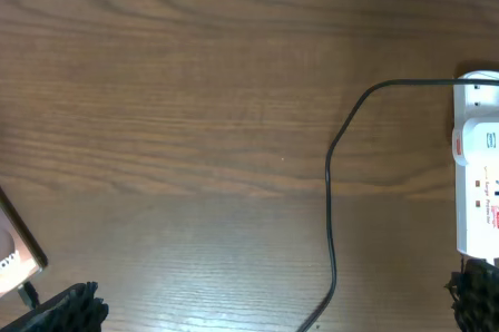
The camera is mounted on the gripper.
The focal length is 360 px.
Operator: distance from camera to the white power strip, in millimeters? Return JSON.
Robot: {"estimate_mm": 395}
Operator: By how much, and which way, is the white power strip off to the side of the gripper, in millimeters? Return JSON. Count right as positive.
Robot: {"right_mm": 245}
